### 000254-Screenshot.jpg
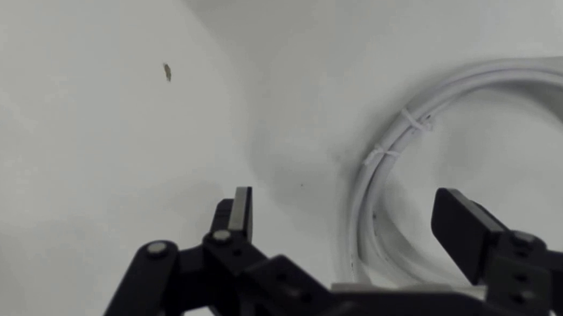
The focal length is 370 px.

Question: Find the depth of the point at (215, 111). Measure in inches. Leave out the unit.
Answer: 6.5

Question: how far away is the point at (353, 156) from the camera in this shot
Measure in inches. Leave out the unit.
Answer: 6.7

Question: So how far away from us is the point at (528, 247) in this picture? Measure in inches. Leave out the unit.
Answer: 4.5

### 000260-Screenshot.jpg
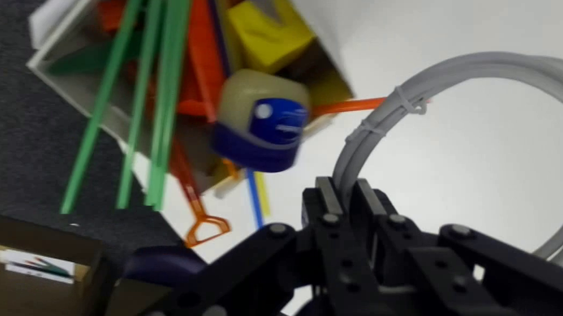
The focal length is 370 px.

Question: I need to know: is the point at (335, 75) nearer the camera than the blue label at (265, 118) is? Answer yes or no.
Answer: No.

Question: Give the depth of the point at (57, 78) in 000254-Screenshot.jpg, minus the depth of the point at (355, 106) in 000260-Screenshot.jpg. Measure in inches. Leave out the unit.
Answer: -4.9

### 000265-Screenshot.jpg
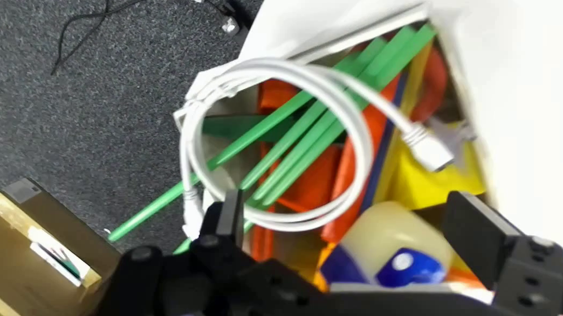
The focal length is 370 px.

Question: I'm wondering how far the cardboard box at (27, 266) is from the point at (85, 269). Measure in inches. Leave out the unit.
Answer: 9.9

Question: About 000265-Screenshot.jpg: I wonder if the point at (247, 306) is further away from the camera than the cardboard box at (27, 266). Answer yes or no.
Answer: No.

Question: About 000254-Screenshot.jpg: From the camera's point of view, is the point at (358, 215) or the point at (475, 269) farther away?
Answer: point at (358, 215)

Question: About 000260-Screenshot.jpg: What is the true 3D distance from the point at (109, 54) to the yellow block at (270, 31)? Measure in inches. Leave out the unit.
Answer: 5.0

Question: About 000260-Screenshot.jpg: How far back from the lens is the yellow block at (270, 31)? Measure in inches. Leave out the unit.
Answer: 10.6

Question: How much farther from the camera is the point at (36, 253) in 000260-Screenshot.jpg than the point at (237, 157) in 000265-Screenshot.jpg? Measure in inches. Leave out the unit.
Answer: 49.8

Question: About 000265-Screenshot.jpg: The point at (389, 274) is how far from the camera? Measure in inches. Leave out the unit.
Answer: 8.4

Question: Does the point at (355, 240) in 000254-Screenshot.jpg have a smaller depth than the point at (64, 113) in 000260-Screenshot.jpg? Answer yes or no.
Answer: Yes.

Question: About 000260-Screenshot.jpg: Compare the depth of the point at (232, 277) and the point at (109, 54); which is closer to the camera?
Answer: point at (232, 277)

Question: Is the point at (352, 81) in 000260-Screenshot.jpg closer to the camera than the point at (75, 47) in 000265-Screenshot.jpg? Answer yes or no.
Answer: Yes.

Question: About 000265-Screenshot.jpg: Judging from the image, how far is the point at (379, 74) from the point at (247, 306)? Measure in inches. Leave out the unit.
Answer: 6.3

